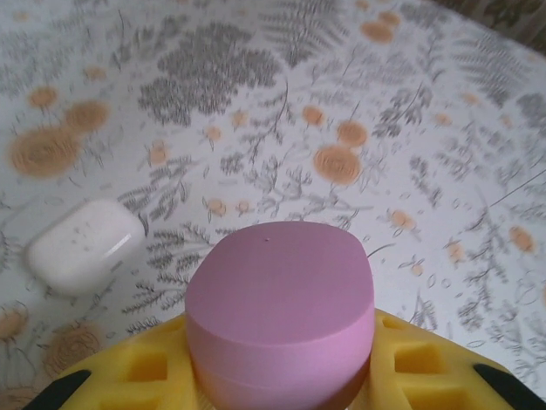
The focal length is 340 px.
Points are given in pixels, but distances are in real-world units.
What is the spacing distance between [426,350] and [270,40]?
351 mm

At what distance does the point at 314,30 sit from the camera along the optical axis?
14.86 inches

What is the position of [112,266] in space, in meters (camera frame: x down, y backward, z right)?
(0.036, -0.196, -0.093)

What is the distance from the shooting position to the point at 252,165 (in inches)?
10.51

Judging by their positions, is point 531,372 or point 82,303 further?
point 531,372

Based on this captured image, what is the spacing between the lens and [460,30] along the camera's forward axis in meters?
0.434

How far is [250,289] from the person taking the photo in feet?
0.230

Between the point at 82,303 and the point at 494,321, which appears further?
the point at 494,321

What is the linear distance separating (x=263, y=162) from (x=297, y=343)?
0.220 meters

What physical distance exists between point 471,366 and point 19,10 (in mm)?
424

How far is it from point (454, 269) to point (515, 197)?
0.109 metres

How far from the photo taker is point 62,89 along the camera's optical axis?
0.898ft

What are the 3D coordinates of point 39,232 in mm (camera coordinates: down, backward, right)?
(17, -212, -146)

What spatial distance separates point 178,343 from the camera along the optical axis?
0.071 m

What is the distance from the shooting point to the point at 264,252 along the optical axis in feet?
0.267

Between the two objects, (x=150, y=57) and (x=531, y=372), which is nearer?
(x=531, y=372)

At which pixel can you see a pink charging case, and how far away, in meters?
(280, 301), 0.067 meters

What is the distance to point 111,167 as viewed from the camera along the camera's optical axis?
24.4cm
